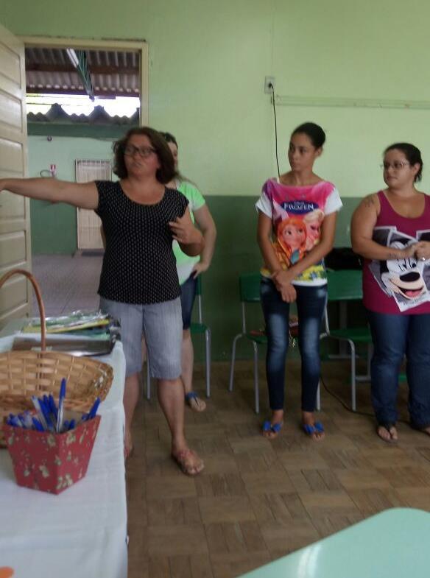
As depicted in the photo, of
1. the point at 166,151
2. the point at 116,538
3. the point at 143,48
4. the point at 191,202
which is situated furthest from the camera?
the point at 143,48

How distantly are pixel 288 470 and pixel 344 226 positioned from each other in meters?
2.21

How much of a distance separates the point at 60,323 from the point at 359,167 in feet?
9.95

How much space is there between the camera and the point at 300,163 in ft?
8.95

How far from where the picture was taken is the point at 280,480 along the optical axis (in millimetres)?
2480

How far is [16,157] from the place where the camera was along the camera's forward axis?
369 cm

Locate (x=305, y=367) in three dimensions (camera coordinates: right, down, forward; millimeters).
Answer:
(452, 395, 2900)

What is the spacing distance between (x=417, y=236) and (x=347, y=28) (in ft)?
6.37

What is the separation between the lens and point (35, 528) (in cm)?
84

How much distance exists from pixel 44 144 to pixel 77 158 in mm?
711

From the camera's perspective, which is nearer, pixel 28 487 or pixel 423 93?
pixel 28 487

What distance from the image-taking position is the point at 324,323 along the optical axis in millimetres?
3912

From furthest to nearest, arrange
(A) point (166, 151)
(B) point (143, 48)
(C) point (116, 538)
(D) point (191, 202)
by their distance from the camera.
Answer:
(B) point (143, 48), (D) point (191, 202), (A) point (166, 151), (C) point (116, 538)

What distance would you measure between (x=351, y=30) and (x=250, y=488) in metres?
3.14

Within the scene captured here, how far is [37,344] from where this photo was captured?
5.05 feet

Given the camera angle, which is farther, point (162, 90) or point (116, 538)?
point (162, 90)

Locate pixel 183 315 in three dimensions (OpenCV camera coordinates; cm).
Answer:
(-17, 14, 311)

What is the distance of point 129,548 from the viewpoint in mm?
1963

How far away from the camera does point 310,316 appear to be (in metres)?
2.80

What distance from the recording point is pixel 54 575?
0.75 m

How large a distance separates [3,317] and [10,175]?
2.92ft

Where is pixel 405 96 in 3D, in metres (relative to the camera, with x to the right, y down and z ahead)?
(1.35, -1.36, 4.11)

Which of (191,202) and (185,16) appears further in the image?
(185,16)
